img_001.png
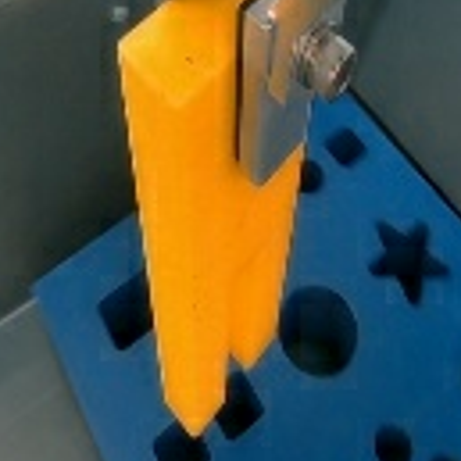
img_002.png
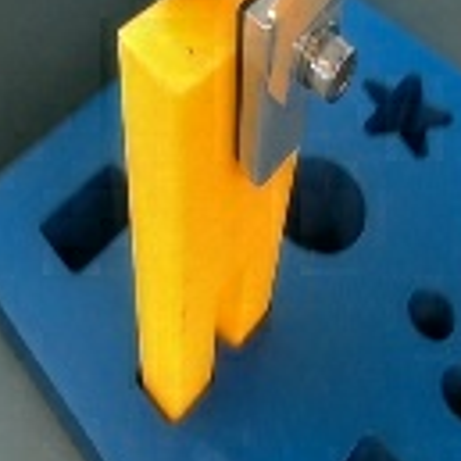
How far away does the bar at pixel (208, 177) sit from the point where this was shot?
Approximately 0.139 m
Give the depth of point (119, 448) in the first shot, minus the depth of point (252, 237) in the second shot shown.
0.099 m
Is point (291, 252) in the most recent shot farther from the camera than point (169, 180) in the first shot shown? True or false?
True
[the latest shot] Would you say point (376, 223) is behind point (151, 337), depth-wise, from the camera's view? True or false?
True
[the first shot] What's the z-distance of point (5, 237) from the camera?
Approximately 0.345 m
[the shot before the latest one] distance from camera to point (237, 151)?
Approximately 0.153 m
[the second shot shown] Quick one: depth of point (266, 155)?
Approximately 0.140 m
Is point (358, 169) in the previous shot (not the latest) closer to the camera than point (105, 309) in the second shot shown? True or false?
False
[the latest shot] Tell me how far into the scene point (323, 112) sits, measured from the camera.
Approximately 0.278 m
